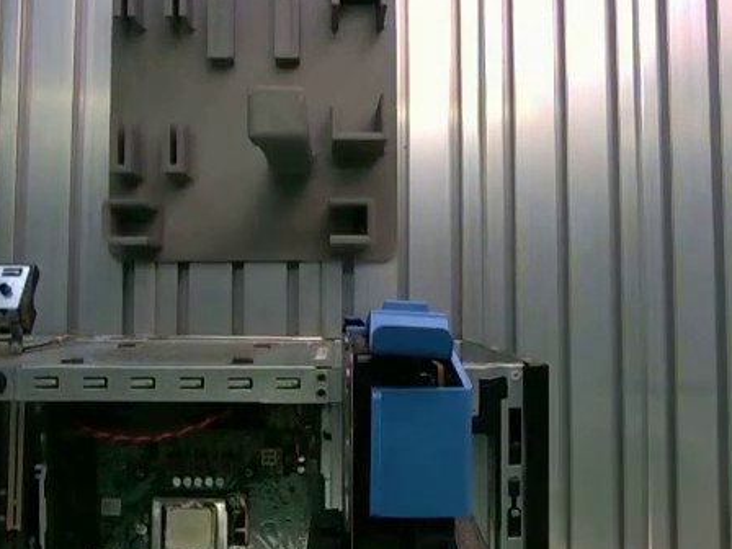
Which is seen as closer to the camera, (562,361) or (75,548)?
(75,548)

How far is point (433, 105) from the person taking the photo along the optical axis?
47.9 centimetres

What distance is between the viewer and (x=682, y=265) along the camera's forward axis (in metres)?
0.483

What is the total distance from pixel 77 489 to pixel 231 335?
139 mm

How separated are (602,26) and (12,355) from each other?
455 mm

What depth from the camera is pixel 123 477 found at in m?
0.442

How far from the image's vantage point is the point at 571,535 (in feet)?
1.557

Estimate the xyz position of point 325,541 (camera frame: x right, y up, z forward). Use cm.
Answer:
(-0.8, -5.5, 13.4)

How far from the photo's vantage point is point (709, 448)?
18.88 inches

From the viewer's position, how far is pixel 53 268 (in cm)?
46.2

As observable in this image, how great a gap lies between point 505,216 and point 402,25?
16.2cm

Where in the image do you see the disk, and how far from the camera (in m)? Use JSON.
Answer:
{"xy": [419, 435], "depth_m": 0.124}

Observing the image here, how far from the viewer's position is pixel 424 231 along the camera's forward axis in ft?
1.561

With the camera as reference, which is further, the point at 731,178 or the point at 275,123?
the point at 731,178

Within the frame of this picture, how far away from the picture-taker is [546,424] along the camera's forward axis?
0.304 m

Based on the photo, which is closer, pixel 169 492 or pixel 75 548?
pixel 75 548

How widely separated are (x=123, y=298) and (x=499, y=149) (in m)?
0.296

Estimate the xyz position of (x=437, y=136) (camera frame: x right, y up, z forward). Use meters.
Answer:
(0.053, 0.103, 0.479)
